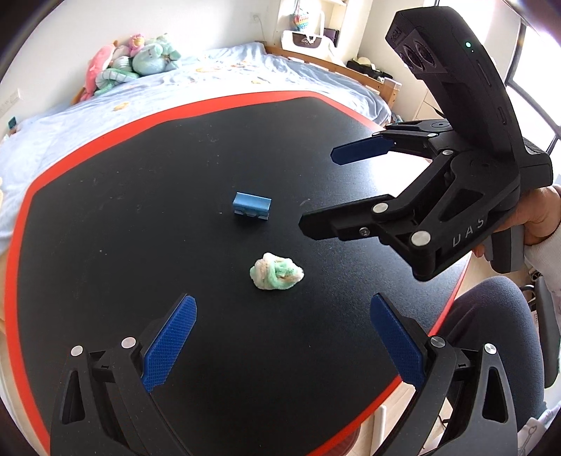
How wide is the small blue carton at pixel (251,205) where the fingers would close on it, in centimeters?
Around 2.1 centimeters, I'd say.
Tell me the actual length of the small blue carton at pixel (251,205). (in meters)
0.033 meters end to end.
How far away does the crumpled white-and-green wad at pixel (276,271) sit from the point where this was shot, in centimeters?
15.2 centimeters or so.
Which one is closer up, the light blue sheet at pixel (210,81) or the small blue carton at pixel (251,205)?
The small blue carton sits closer.
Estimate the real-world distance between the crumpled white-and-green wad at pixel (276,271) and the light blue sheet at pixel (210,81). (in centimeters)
Close to 83.8 centimeters.
